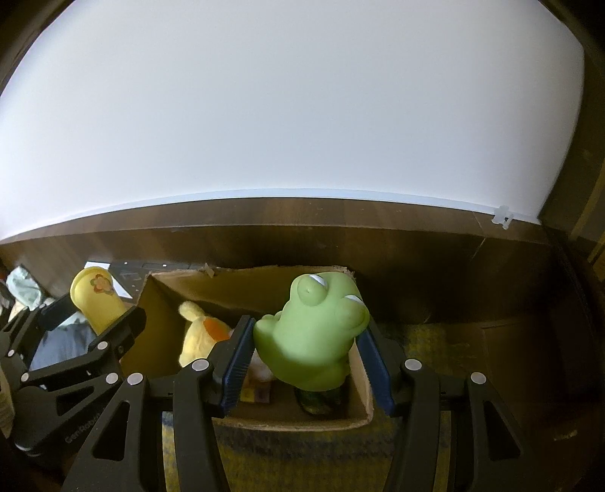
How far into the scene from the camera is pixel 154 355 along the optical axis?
21.6 cm

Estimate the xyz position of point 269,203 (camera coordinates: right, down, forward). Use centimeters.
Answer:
(-3.5, -5.8, 23.4)

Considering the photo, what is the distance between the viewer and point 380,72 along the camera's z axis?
0.14m

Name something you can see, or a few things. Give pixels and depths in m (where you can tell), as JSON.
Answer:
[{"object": "yellow plush duck", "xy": [200, 337], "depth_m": 0.213}, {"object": "green frog toy", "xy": [313, 341], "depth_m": 0.098}, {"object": "cup", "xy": [96, 298]}]

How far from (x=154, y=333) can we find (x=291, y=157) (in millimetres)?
253

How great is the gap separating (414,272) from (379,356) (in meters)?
0.20

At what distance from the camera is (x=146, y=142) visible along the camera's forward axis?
0.616 feet

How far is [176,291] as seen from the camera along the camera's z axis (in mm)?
253

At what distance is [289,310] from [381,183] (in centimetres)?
18.2

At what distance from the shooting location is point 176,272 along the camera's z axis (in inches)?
9.13

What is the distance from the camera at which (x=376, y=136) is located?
0.19 metres

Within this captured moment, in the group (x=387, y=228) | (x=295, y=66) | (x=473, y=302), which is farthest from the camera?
(x=473, y=302)

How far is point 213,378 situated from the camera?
70 millimetres

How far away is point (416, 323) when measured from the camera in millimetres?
339

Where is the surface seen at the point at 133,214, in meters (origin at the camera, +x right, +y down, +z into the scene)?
(-0.219, -0.057, 0.235)

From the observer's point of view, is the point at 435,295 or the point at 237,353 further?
the point at 435,295

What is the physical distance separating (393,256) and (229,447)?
1.056 ft
